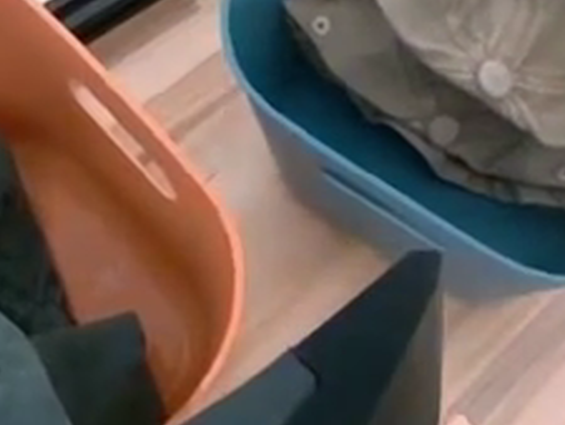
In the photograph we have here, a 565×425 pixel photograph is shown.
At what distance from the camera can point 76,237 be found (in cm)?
38.3

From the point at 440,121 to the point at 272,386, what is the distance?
0.991ft

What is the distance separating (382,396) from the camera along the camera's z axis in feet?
0.226

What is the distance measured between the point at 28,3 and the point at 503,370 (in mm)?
250

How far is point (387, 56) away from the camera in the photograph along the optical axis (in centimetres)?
33.7

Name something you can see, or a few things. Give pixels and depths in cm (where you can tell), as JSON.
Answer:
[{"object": "orange basket", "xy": [141, 194], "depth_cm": 35.2}, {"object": "tan hat", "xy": [505, 18], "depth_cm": 32.7}, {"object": "blue basket", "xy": [392, 217]}]

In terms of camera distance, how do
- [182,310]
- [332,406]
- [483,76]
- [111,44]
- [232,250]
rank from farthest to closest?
[111,44], [182,310], [483,76], [232,250], [332,406]

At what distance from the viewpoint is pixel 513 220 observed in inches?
15.27

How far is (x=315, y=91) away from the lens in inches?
15.81

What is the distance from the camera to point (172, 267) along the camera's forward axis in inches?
14.61

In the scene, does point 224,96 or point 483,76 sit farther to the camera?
point 224,96

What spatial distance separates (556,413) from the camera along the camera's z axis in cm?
36.9

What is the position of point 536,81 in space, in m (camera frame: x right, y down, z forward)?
(0.106, -0.054, 0.326)

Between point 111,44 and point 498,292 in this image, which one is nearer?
point 498,292

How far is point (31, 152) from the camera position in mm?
388

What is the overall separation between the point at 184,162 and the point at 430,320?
0.200m

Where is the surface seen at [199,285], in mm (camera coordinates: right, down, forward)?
(-32, 30, 357)

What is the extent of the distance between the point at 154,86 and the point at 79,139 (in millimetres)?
64
